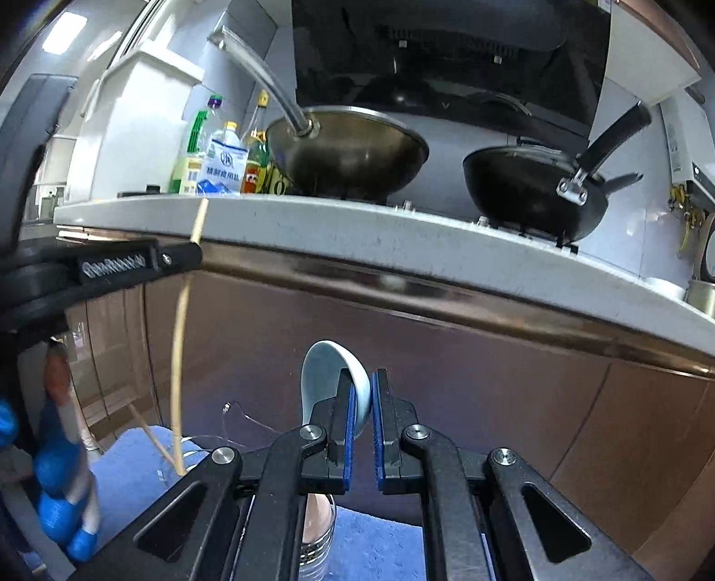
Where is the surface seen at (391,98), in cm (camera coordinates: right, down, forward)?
(9.1, -54.4, 66.0)

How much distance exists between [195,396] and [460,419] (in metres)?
0.315

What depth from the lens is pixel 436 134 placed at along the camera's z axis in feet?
2.281

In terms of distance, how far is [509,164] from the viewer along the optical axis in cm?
37.2

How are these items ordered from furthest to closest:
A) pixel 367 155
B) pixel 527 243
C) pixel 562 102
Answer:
pixel 562 102 → pixel 367 155 → pixel 527 243

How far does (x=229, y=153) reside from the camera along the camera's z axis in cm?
52.9

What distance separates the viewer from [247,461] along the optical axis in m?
0.069

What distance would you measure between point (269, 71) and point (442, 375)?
0.394 meters

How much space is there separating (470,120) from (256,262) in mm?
717

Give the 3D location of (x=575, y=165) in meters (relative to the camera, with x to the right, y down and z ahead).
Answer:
(0.320, -0.191, 0.293)

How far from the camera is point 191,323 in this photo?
0.280m

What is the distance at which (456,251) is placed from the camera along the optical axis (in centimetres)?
19.9

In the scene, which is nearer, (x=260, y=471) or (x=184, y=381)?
(x=260, y=471)

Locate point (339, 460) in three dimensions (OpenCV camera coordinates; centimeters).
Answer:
(-0.6, 5.0, 7.2)

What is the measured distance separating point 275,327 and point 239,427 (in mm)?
152

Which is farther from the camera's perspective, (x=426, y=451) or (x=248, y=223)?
(x=248, y=223)

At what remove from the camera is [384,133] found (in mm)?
390

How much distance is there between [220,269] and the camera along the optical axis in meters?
0.258

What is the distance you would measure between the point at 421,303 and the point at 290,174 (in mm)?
404

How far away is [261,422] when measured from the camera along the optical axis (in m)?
0.279

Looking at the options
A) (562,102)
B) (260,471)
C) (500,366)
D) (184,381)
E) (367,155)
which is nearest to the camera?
(260,471)

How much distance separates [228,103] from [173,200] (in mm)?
722

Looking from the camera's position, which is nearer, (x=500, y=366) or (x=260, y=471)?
(x=260, y=471)
